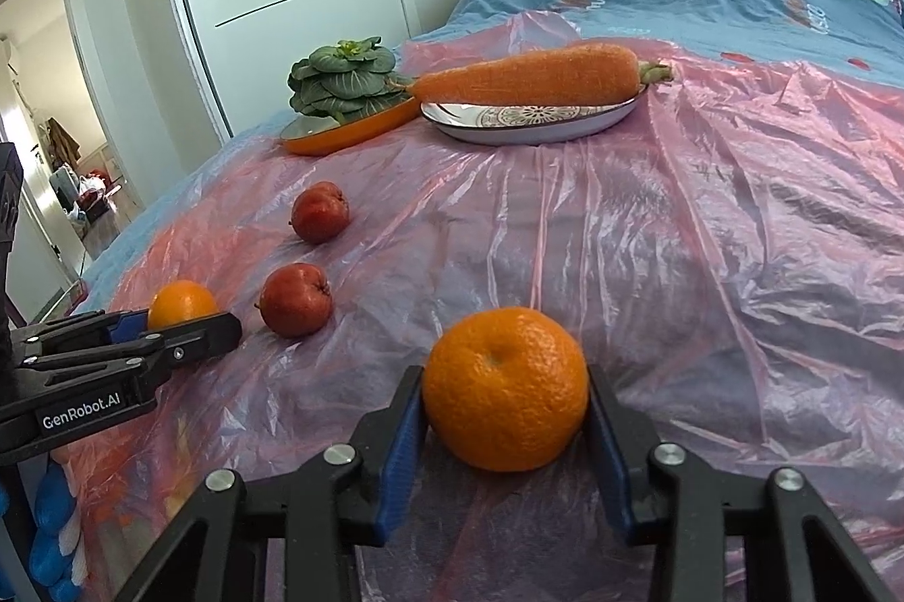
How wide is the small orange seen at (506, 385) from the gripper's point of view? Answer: ~1.6 inches
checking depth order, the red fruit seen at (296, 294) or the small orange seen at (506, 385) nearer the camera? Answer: the small orange
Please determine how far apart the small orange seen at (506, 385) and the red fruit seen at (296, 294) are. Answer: ~4.4 inches
